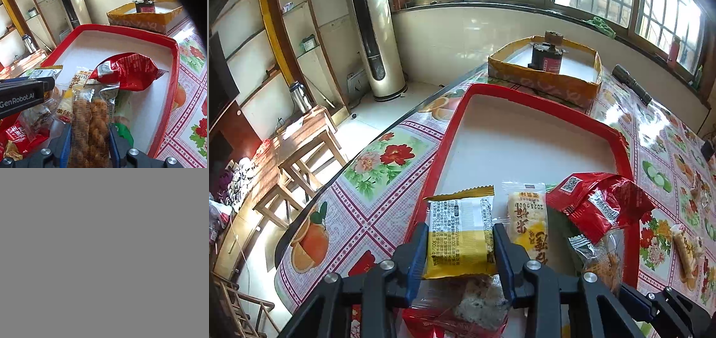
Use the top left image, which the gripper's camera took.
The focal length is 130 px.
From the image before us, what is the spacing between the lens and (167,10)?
14.81 inches

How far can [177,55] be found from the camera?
0.545 feet

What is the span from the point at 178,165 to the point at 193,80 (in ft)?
0.589

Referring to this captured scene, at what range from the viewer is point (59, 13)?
177.2 cm

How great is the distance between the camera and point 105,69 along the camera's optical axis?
12.6 centimetres

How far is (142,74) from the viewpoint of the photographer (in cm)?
13.2

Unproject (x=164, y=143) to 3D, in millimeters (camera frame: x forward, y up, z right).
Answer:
(136, -71, 78)

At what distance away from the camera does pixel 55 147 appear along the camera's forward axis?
0.254ft

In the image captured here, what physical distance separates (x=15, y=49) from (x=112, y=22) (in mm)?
1862

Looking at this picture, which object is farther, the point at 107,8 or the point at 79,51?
the point at 107,8

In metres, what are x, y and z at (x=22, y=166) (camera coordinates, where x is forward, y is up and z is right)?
(0.056, -0.051, -0.049)

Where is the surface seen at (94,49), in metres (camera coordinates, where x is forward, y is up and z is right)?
(0.240, 0.066, -0.016)

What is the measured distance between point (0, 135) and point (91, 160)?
0.429 ft

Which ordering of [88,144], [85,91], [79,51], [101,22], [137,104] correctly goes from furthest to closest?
[101,22]
[79,51]
[137,104]
[85,91]
[88,144]

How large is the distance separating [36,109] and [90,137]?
8.2cm

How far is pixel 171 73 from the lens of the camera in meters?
0.172

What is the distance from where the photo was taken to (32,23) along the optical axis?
1.554 metres

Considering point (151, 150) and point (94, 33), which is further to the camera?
point (94, 33)

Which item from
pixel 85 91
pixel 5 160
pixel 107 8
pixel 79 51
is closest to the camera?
pixel 5 160

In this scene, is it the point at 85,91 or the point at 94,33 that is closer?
the point at 85,91

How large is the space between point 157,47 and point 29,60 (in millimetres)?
1275

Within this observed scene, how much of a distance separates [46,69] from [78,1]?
1800mm

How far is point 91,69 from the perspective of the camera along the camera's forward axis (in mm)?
213
